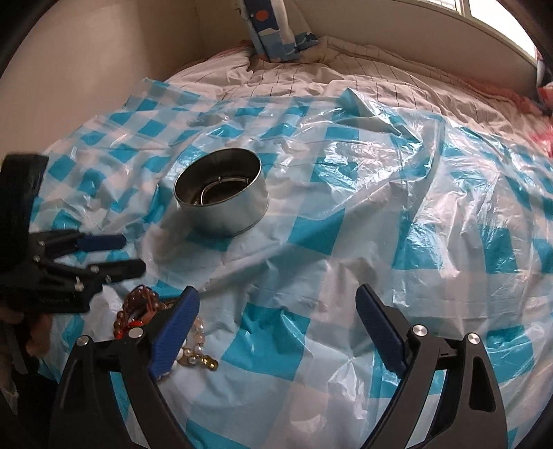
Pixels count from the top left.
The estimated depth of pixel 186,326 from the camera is 9 cm.
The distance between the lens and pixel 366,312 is 9 cm.
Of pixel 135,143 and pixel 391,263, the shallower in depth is pixel 391,263.
